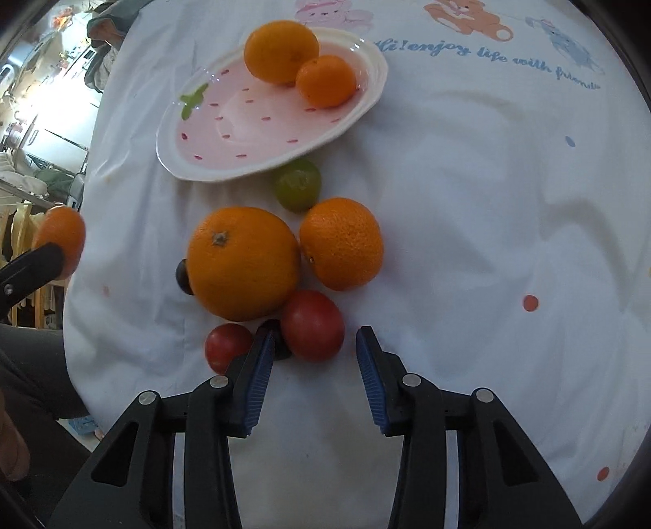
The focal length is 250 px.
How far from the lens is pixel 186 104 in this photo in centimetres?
18.0

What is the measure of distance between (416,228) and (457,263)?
0.028m

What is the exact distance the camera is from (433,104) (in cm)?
12.9

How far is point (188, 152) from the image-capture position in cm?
16.9

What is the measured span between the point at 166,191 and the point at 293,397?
0.181 m

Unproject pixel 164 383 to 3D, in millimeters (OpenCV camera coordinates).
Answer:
(-110, 82, 145)

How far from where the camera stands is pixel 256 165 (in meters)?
0.131

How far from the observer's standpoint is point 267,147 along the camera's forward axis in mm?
163

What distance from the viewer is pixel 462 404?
6.5 cm

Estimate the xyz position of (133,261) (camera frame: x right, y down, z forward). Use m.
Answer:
(-0.151, -0.008, 0.169)

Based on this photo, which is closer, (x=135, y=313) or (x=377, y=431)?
(x=377, y=431)

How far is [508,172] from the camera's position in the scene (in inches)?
4.25

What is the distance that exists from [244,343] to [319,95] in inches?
6.48

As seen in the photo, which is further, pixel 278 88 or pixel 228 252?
pixel 278 88

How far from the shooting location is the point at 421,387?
0.072 m

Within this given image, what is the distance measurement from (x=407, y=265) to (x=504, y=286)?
56mm

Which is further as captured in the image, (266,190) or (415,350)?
(266,190)
